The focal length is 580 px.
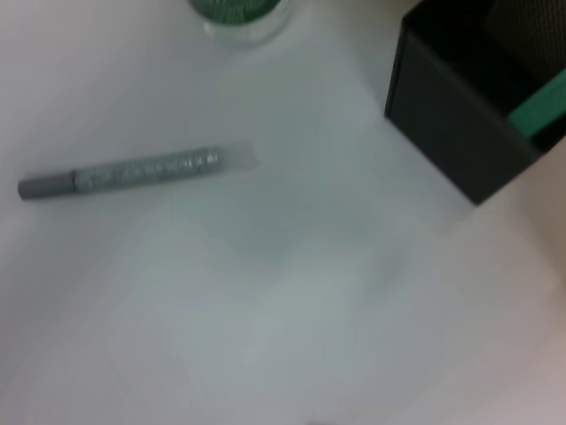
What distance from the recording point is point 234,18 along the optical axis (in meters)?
0.299

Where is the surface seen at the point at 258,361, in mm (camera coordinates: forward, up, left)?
(301, -76, 13)

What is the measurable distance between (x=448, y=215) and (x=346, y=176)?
57 millimetres

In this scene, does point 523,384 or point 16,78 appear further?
point 16,78

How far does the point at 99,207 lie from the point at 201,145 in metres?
0.066

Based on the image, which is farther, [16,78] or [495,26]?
[16,78]

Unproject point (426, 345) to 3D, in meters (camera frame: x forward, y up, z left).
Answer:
(0.293, -0.067, -0.072)

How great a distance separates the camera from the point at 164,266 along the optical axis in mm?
314

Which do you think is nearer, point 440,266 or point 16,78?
point 440,266

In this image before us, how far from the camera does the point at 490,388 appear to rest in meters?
0.287

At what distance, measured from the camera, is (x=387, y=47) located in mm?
324

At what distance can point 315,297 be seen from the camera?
0.994 feet

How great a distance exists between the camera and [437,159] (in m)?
0.299

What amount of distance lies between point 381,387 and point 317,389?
0.032m

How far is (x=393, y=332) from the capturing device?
296 millimetres

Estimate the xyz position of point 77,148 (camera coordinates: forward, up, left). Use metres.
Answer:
(0.331, 0.036, 0.116)

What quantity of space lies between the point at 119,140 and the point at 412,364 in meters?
0.199

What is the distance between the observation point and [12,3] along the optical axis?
353 millimetres

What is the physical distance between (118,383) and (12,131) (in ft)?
0.511

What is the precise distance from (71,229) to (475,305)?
218 mm

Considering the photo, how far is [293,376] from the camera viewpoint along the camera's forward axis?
0.297 meters
